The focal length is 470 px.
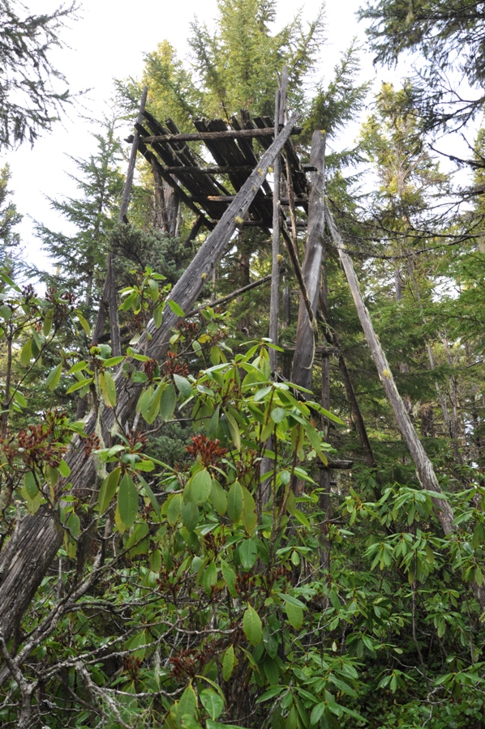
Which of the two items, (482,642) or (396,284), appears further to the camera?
(396,284)

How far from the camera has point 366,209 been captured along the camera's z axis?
683 centimetres

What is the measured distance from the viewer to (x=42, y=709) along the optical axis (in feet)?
9.33

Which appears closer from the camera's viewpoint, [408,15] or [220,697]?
[220,697]

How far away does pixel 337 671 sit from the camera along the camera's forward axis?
233 centimetres

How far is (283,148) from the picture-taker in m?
5.89

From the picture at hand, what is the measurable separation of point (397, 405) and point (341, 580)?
214 cm

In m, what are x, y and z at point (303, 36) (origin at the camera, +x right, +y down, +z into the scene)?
(1.48, -7.93, 11.36)

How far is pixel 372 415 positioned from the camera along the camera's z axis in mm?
14383

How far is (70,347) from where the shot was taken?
10141mm

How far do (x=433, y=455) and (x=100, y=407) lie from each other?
7450 mm

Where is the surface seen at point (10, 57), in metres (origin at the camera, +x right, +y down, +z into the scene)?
(-4.43, -5.88, 8.98)

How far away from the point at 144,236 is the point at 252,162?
6.05 ft

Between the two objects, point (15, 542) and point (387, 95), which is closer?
point (15, 542)

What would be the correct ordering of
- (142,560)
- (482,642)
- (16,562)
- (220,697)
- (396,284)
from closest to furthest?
(220,697) < (16,562) < (142,560) < (482,642) < (396,284)

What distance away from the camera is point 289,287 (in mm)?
9227

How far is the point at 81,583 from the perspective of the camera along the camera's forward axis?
7.30 feet

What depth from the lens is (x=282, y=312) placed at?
34.0ft

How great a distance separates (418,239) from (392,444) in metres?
4.24

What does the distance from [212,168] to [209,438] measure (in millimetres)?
5432

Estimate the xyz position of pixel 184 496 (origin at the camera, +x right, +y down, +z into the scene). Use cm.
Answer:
(-21, 48, 171)

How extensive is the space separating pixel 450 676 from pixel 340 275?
9830 millimetres

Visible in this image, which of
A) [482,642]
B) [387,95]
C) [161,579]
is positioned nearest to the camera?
[161,579]
